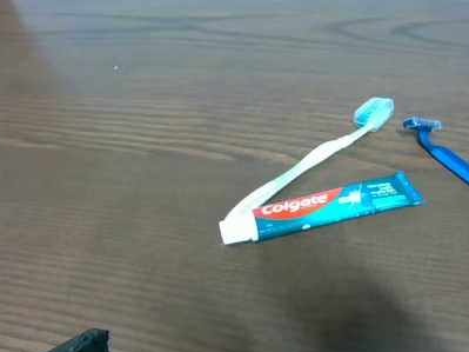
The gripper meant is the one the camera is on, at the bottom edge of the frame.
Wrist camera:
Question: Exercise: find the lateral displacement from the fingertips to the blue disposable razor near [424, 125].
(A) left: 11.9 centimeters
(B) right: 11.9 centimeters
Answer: B

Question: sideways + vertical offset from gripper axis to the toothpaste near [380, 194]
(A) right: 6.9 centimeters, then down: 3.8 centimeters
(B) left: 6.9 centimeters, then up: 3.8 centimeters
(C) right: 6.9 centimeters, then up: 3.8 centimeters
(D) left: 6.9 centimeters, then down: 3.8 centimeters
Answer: A

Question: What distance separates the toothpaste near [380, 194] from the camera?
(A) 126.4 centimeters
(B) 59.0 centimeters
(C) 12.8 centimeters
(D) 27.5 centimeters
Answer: D

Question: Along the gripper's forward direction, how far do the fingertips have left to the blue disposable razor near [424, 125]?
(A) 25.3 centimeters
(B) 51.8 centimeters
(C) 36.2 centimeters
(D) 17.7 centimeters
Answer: A

